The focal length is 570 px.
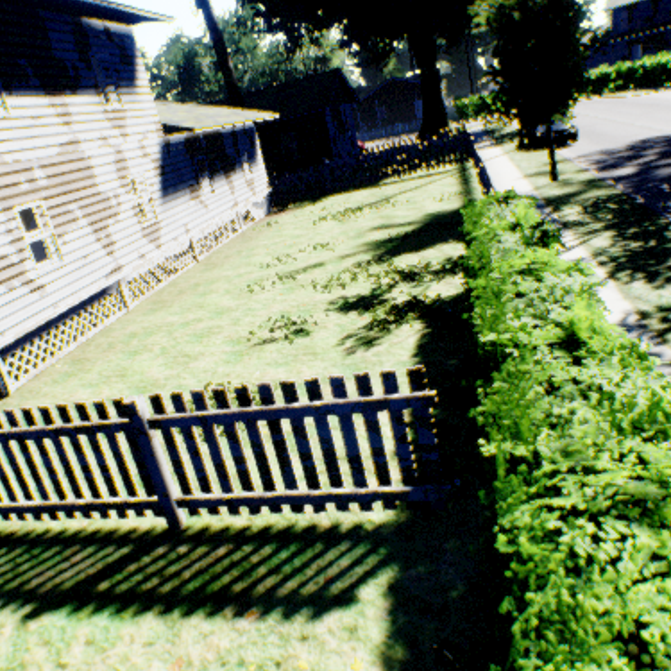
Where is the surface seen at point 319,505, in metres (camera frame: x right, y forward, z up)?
(-0.19, 6.02, -1.75)

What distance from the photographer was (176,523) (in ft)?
20.8

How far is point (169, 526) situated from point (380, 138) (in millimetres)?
69482

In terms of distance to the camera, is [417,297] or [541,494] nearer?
[541,494]

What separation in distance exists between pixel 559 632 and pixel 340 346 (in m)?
7.90

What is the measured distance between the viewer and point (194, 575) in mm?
5665

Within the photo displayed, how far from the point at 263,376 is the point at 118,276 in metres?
7.76

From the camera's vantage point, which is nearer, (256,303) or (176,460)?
(176,460)

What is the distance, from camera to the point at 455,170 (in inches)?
1124

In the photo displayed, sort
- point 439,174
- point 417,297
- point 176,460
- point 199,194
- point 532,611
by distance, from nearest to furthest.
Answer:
point 532,611, point 176,460, point 417,297, point 199,194, point 439,174

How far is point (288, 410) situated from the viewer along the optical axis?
557 centimetres

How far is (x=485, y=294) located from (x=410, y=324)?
164 inches

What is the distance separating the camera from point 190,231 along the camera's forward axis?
66.1 feet

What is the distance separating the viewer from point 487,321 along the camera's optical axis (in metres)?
5.40

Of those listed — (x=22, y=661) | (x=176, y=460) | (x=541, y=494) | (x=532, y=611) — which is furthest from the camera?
(x=176, y=460)

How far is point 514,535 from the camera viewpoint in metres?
3.14

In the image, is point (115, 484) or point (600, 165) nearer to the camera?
point (115, 484)

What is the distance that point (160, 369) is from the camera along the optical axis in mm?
11187

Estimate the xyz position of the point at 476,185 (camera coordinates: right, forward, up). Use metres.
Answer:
(5.60, 23.26, 6.09)

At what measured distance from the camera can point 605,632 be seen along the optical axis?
8.13 ft

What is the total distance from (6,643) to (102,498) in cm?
166

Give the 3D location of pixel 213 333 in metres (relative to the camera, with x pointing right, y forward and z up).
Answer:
(-2.74, 12.58, 0.06)

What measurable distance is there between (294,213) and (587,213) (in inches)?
585
